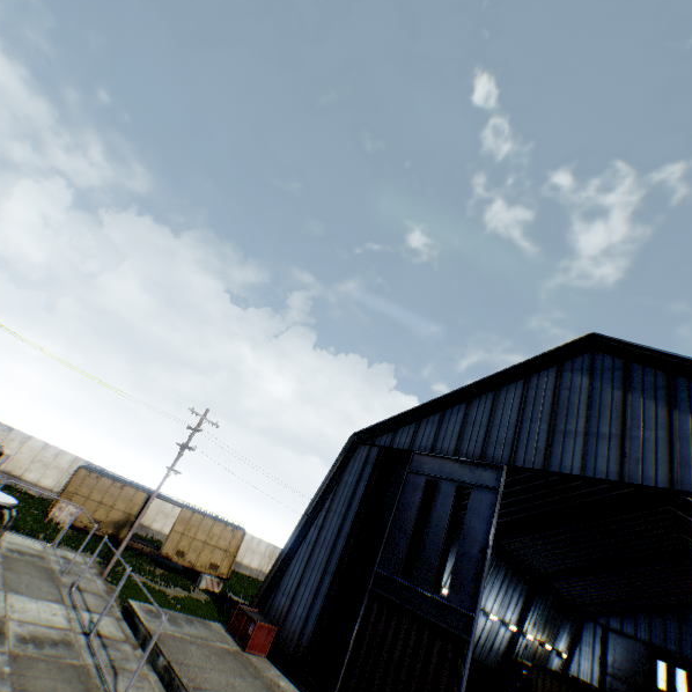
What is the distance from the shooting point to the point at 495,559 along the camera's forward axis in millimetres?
32803

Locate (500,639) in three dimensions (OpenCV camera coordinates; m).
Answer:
(14.40, 27.52, 34.93)

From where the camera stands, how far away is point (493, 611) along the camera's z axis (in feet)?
110

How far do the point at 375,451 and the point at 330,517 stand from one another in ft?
13.6

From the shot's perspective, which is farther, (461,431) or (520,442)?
(461,431)

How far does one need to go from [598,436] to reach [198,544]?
26.3 meters

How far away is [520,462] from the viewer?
601 inches

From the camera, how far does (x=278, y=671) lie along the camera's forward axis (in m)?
15.5

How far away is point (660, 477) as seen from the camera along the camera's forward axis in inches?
482

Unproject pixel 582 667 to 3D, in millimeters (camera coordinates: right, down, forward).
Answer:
(27538, 37565, 43787)

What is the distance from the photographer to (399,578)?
15224mm

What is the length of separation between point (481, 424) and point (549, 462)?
333 centimetres

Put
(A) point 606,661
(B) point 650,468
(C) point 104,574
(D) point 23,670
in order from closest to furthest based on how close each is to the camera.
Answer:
(D) point 23,670 → (B) point 650,468 → (C) point 104,574 → (A) point 606,661

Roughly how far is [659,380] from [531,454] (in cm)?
527

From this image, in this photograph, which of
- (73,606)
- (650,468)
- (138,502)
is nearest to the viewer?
(650,468)

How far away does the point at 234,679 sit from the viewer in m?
12.9

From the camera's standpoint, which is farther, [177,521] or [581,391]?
[177,521]

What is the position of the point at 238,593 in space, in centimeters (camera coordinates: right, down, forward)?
(-837, 1936, 2869)

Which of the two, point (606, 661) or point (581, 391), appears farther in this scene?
point (606, 661)

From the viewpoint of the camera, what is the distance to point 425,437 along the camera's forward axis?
18876mm

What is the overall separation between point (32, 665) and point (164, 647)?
432 cm

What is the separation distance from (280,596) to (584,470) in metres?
15.2

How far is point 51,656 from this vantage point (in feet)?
33.4
